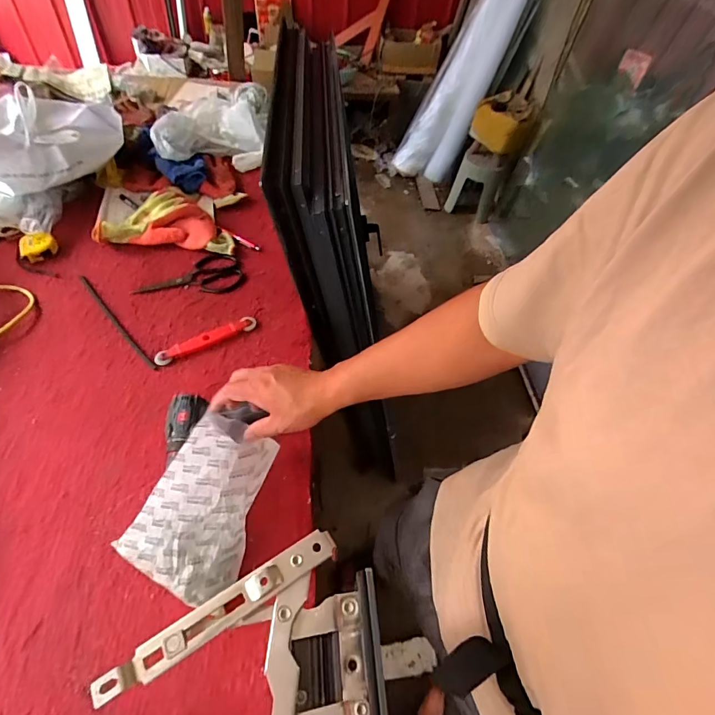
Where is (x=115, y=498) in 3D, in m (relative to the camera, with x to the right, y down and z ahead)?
(-0.367, 0.213, 0.640)

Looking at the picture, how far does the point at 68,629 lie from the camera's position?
0.539 meters

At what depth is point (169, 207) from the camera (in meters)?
0.992

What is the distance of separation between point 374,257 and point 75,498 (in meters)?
1.848

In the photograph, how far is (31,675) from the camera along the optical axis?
1.670 feet

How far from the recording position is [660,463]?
230 mm

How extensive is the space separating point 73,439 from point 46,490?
84mm

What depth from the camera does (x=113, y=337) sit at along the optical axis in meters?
0.809

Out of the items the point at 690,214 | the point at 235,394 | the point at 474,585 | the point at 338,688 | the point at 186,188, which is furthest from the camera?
the point at 186,188

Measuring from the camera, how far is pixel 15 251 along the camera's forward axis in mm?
909

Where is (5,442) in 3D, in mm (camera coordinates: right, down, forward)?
(-565, 136, 677)

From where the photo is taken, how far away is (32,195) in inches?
38.04

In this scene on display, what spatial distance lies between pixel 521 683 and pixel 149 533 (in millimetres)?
459

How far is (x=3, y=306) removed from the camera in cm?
83.3

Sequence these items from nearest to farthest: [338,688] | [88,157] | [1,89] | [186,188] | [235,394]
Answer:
[338,688] → [235,394] → [88,157] → [186,188] → [1,89]

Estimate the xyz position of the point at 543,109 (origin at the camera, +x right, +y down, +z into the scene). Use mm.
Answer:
(1058, -1417, 2408)

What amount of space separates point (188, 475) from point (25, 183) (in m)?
0.825

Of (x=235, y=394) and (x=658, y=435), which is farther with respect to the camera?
(x=235, y=394)

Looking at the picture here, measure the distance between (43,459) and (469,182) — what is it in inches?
103.32

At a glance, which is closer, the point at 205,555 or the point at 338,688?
the point at 338,688

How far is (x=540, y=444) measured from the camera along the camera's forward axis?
1.099 feet

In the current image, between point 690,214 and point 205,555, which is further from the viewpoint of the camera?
point 205,555

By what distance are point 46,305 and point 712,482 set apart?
40.84 inches
